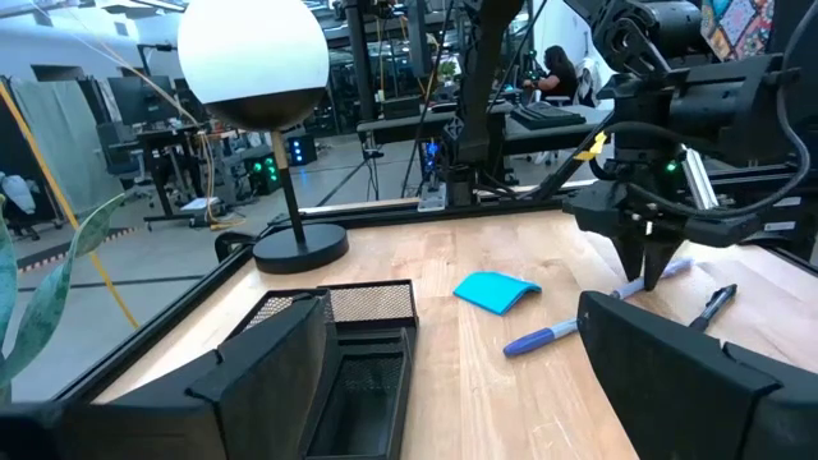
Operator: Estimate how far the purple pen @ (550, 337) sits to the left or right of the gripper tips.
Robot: That's 11.7 centimetres right.
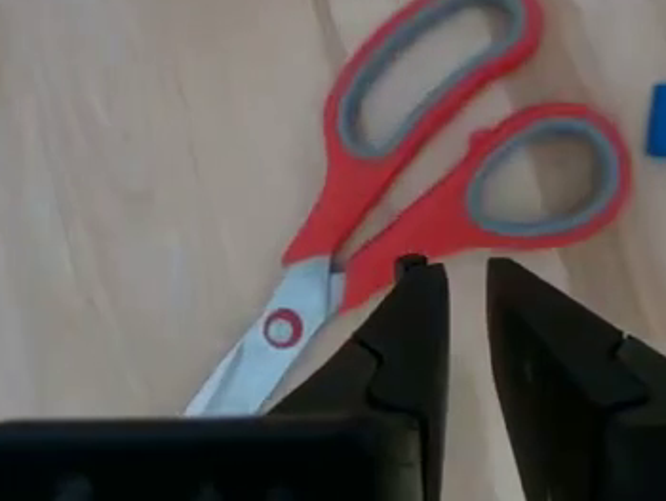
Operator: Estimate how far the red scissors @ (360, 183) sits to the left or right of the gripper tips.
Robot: That's 2.3 centimetres left.
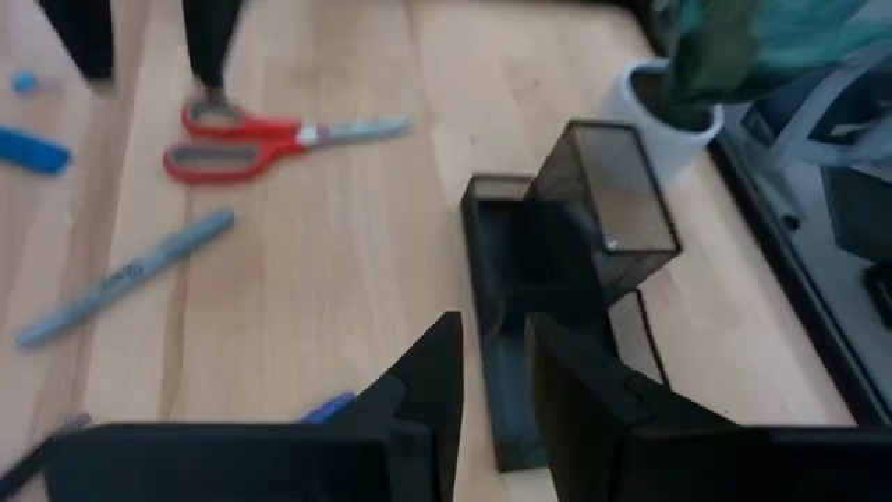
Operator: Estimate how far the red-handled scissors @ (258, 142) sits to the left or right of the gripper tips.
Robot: That's 15.7 centimetres left.
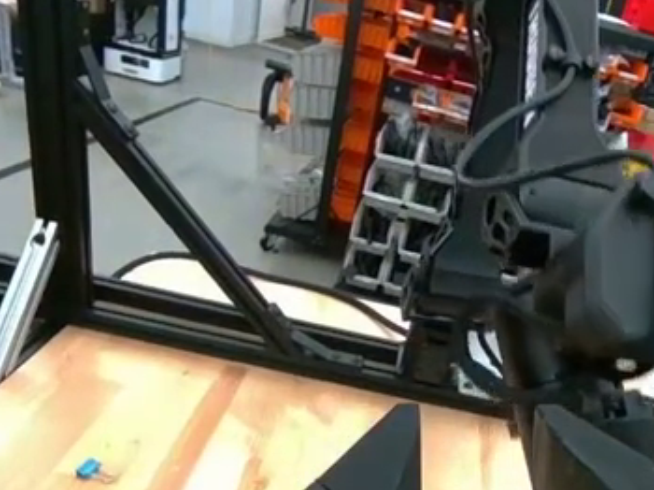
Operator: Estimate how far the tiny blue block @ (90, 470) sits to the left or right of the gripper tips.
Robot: That's 25.1 centimetres left.
